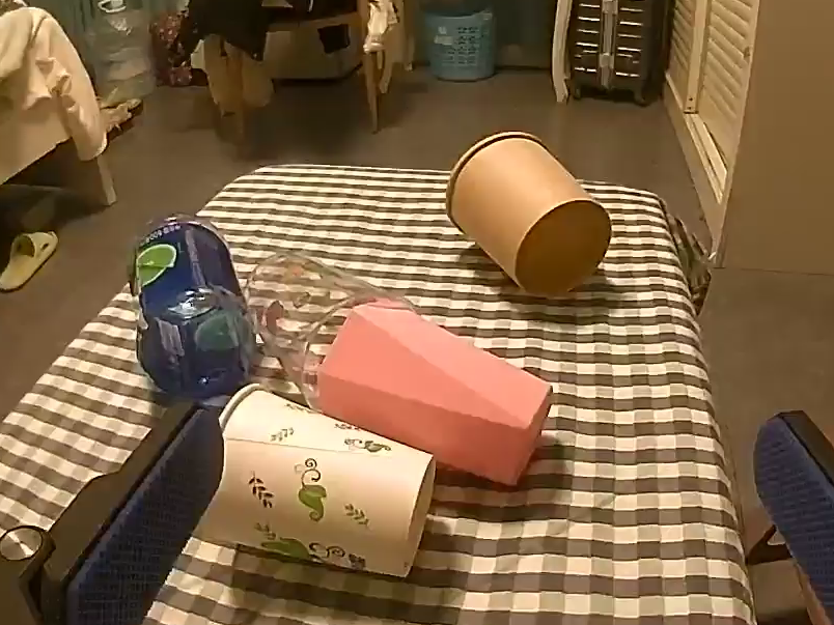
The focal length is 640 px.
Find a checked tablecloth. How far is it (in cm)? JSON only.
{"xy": [545, 619], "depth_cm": 21.9}
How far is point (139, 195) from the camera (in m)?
1.696
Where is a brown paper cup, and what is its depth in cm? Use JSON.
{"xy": [529, 220], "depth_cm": 38.9}
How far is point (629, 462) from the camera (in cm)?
29.3
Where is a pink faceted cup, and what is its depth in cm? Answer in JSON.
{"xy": [436, 391], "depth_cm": 27.0}
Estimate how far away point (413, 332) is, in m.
0.291
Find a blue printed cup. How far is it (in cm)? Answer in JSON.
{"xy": [192, 303], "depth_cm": 30.5}
